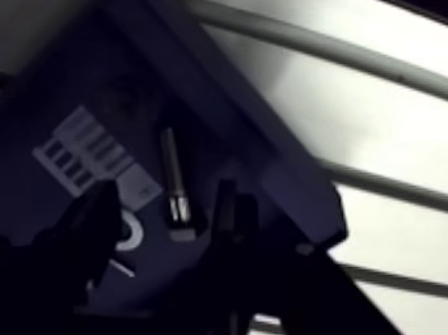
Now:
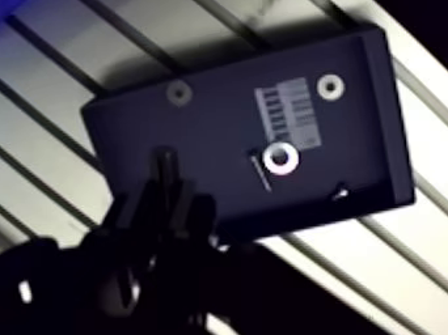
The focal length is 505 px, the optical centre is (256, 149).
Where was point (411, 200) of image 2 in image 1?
[343, 231]
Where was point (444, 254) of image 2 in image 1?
out of view
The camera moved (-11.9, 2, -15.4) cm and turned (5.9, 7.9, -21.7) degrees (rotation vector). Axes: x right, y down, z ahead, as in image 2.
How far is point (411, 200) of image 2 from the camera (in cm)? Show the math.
Match in image 1: (343, 231)
Lens distortion: too large to triangulate
Depth by eye: about 33.9 cm
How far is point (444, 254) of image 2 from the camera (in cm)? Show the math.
Match in image 1: out of view, so can't triangulate
Depth by eye: about 38.8 cm
